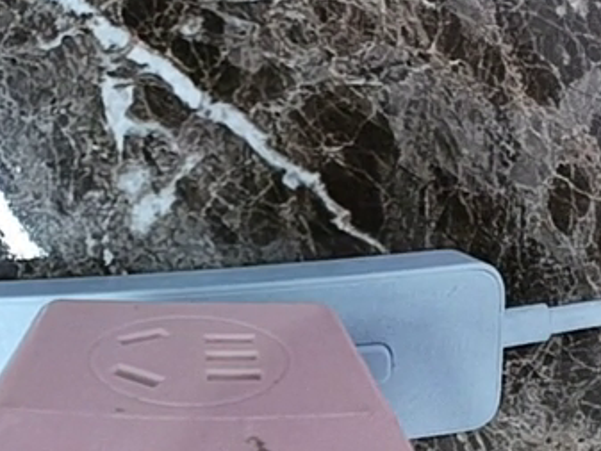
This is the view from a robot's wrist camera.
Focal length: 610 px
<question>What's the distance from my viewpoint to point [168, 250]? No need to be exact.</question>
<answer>16cm.</answer>
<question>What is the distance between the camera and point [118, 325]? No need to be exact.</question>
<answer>10cm.</answer>
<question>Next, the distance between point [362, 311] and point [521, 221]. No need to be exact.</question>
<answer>6cm.</answer>
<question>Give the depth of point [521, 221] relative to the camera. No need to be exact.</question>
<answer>17cm.</answer>
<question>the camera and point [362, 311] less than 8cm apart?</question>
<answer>No.</answer>
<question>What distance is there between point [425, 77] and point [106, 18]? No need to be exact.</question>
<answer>9cm.</answer>
